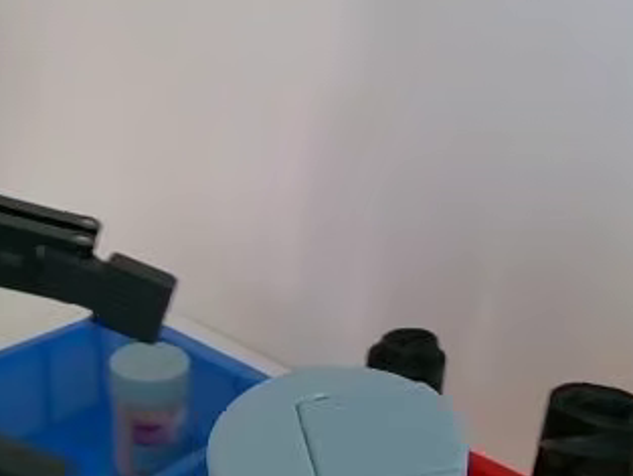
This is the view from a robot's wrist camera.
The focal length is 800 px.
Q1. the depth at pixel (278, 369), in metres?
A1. 0.667 m

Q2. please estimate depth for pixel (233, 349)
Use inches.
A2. 27.3 in

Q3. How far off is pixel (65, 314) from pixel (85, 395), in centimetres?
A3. 16.5 cm

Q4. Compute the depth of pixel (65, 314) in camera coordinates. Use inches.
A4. 28.2 in

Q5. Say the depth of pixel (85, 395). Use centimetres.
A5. 56.9 cm

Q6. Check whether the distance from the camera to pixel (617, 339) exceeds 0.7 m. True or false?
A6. false

